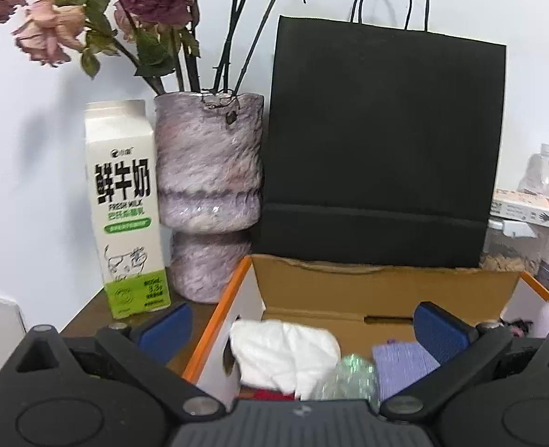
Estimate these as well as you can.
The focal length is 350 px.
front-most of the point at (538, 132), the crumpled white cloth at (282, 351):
The crumpled white cloth at (282, 351).
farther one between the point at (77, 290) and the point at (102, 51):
The point at (77, 290).
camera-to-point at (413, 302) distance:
0.359 metres.
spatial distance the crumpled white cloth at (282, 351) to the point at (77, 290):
0.473 metres.
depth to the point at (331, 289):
0.367 metres.
